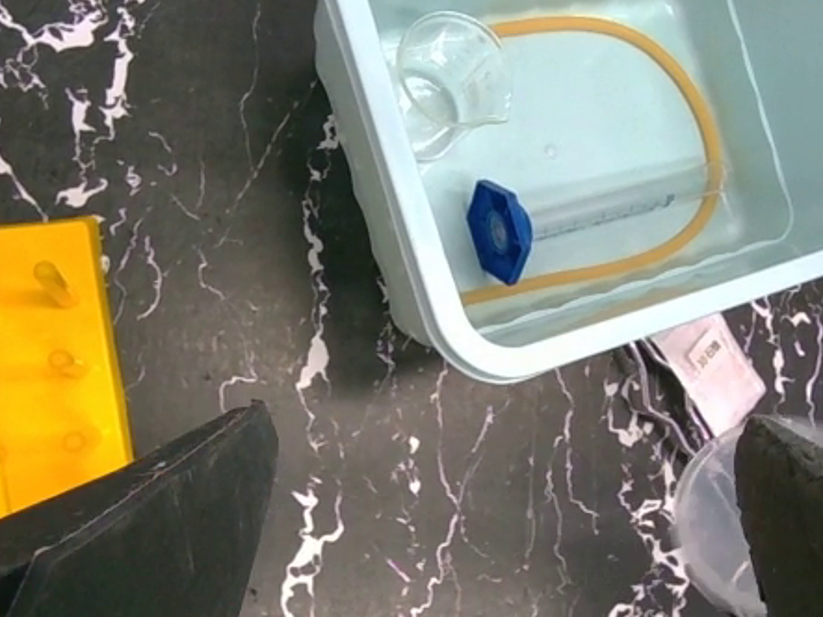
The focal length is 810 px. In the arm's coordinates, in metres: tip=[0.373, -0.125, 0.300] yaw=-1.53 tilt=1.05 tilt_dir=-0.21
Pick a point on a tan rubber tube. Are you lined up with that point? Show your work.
Tan rubber tube: pixel (539, 25)
Going straight down, the gripper lands at: (283, 425)
Offset right in the image ≈ 0.136 m
Offset up in the image ≈ 0.236 m
Image right, in the arm's axes = (cos(yaw), sin(yaw)) = (cos(-1.53), sin(-1.53)) = (0.041, -0.999)
Image up, in the arm's axes = (-sin(yaw), cos(yaw)) = (0.999, 0.041)
Move = offset right · image right + offset up · image up = 0.136 · (0.041, -0.999) + 0.236 · (0.999, 0.041) = (0.241, -0.126) m
Goal = tip + move = (0.373, -0.125) + (0.241, -0.126) = (0.614, -0.251) m
Length of the move = √(0.241² + (-0.126)²) = 0.272 m
Lined up (within 0.02 m)? 0.272 ≥ 0.02, so no
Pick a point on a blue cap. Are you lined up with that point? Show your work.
Blue cap: pixel (495, 216)
Going straight down, the gripper lands at: (283, 425)
Offset right in the image ≈ 0.101 m
Offset up in the image ≈ 0.110 m
Image right, in the arm's axes = (cos(yaw), sin(yaw)) = (cos(-1.53), sin(-1.53)) = (0.041, -0.999)
Image up, in the arm's axes = (-sin(yaw), cos(yaw)) = (0.999, 0.041)
Move = offset right · image right + offset up · image up = 0.101 · (0.041, -0.999) + 0.110 · (0.999, 0.041) = (0.114, -0.096) m
Goal = tip + move = (0.373, -0.125) + (0.114, -0.096) = (0.487, -0.221) m
Length of the move = √(0.114² + (-0.096)²) = 0.149 m
Lined up (within 0.02 m)? 0.149 ≥ 0.02, so no
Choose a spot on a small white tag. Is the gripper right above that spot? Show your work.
Small white tag: pixel (697, 346)
Going straight down, the gripper lands at: (283, 425)
Offset right in the image ≈ 0.241 m
Offset up in the image ≈ 0.049 m
Image right, in the arm's axes = (cos(yaw), sin(yaw)) = (cos(-1.53), sin(-1.53)) = (0.041, -0.999)
Image up, in the arm's axes = (-sin(yaw), cos(yaw)) = (0.999, 0.041)
Move = offset right · image right + offset up · image up = 0.241 · (0.041, -0.999) + 0.049 · (0.999, 0.041) = (0.059, -0.239) m
Goal = tip + move = (0.373, -0.125) + (0.059, -0.239) = (0.432, -0.364) m
Length of the move = √(0.059² + (-0.239)²) = 0.246 m
Lined up (within 0.02 m)? 0.246 ≥ 0.02, so no
